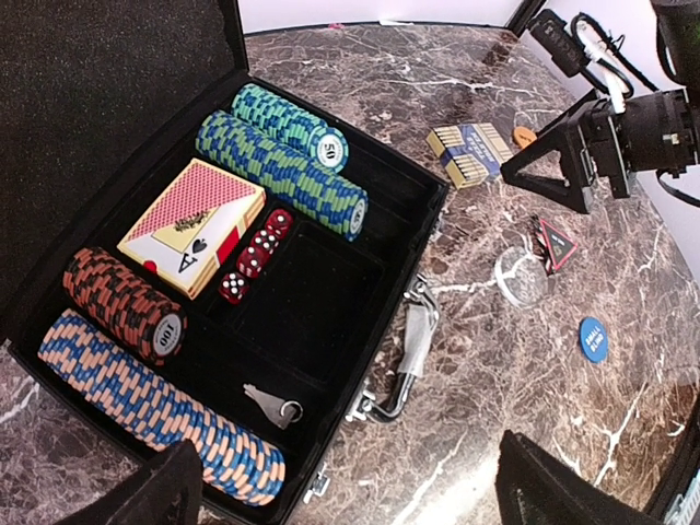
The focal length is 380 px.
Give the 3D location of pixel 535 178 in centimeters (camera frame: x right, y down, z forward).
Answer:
(14.9, -6.5, 25.7)

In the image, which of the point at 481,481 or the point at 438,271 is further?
the point at 438,271

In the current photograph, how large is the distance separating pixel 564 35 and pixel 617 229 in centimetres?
33.1

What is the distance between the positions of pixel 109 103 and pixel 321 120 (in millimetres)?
166

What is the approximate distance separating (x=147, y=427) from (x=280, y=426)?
8.3cm

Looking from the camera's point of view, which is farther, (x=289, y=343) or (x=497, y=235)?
(x=497, y=235)

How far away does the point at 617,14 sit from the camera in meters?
0.455

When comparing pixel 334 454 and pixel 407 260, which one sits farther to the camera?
pixel 407 260

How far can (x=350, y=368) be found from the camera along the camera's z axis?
22.1cm

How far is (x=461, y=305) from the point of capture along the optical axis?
0.302 metres

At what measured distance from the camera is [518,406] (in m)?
0.278

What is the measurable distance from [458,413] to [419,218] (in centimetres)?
15.5

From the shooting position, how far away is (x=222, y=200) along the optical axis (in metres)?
0.248

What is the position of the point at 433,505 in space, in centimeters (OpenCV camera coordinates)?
(6.7, 17.5, 22.8)

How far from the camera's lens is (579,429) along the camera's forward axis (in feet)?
0.926

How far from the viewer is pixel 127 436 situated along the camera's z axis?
17.4 cm

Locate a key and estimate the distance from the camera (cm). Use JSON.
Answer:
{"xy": [268, 406], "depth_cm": 22.4}

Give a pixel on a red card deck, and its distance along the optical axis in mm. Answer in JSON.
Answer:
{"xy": [191, 224], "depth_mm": 236}

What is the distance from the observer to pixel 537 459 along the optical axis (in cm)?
7.2
